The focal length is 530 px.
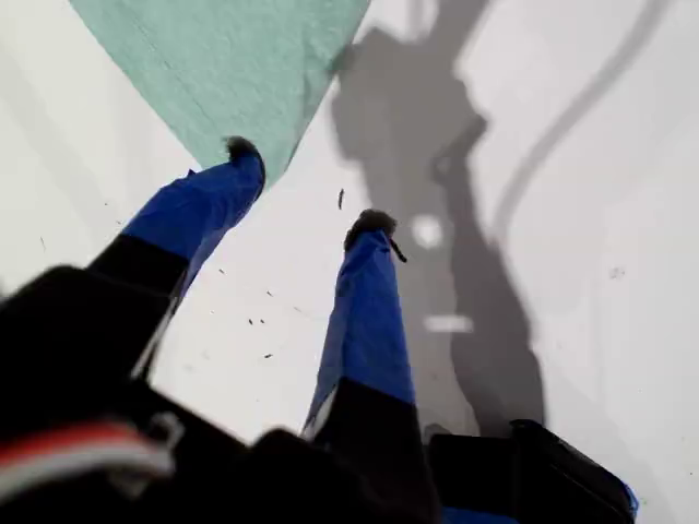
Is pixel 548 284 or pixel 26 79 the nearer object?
pixel 548 284

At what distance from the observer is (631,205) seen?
20.2 centimetres

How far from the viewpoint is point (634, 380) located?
0.750 ft

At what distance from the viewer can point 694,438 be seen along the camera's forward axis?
229 millimetres

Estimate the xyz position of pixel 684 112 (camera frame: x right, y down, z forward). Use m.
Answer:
(0.116, -0.051, 0.185)

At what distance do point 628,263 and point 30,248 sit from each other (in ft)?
1.236

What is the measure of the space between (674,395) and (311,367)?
17.6 centimetres

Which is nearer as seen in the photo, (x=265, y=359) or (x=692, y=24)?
(x=692, y=24)

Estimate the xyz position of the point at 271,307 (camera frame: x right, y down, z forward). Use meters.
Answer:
(-0.042, 0.025, 0.300)

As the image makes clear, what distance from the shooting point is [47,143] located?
334 millimetres

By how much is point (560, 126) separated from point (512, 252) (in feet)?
0.184

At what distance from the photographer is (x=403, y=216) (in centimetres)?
24.7

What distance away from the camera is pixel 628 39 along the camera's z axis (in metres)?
0.182

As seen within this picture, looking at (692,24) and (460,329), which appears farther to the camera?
(460,329)

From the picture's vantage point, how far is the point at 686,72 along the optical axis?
0.180 metres

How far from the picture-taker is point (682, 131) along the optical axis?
0.187m

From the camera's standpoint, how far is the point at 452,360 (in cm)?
26.9

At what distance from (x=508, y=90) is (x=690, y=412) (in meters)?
0.153

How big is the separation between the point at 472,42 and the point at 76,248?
0.289 metres

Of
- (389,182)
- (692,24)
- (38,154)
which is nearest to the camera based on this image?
(692,24)

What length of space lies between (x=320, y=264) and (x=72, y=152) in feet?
0.577

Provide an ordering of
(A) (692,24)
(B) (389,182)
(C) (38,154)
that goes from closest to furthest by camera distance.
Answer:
(A) (692,24) → (B) (389,182) → (C) (38,154)

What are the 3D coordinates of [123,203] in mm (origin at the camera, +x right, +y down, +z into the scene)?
(-136, -36, 330)
